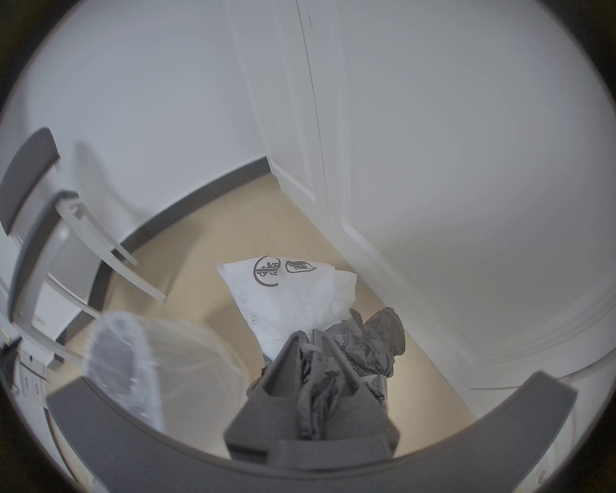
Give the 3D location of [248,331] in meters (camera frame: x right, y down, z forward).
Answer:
(-0.135, 0.191, 0.345)

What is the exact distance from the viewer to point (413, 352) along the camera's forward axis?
0.864 feet

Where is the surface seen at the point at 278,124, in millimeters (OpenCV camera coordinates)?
(-66, -279, 320)

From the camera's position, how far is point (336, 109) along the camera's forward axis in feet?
0.520

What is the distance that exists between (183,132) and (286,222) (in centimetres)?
57.6

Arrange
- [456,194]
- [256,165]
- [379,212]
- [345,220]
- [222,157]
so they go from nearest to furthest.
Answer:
[456,194] < [379,212] < [345,220] < [222,157] < [256,165]

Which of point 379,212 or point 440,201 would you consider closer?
point 440,201

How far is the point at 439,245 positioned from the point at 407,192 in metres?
0.060

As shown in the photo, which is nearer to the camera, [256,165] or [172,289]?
[172,289]

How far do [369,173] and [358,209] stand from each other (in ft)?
0.216

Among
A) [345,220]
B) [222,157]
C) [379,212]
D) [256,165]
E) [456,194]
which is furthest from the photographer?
[256,165]

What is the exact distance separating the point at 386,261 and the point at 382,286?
73 millimetres

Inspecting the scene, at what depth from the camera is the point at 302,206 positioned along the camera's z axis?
20.39 inches

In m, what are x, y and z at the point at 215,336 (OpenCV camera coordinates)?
(-0.224, 0.214, 0.343)

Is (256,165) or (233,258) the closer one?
(233,258)

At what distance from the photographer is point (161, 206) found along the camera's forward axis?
611 millimetres

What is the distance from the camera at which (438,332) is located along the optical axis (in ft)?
0.599

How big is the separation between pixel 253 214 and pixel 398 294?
546 millimetres

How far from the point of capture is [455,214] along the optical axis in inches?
4.17

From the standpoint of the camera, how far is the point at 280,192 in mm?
675

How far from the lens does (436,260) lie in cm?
14.6

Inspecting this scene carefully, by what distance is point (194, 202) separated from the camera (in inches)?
27.27

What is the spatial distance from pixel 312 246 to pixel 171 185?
27.16 inches
